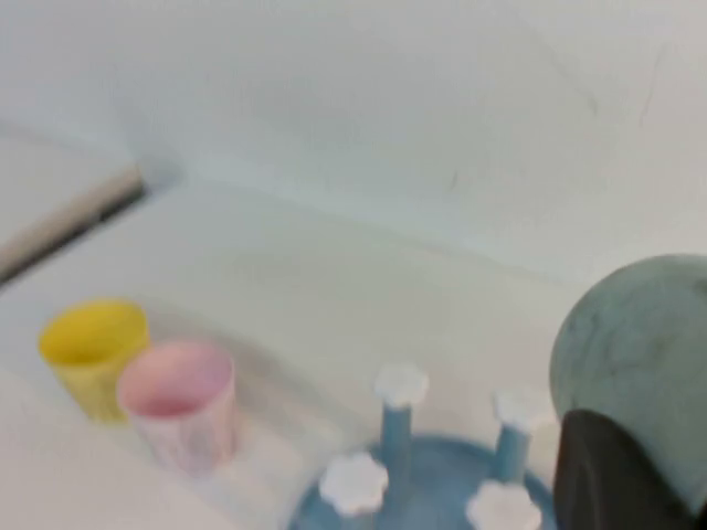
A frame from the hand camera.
between pixel column 586, row 421 and pixel column 438, row 163 which is further from camera Answer: pixel column 438, row 163
Which of these is closer to the viewer: pixel column 161, row 459 or pixel column 329, row 362? Answer: pixel column 161, row 459
For this image, determine the depth of pixel column 133, row 279. [cm] Leave out the unit. Answer: 65.6
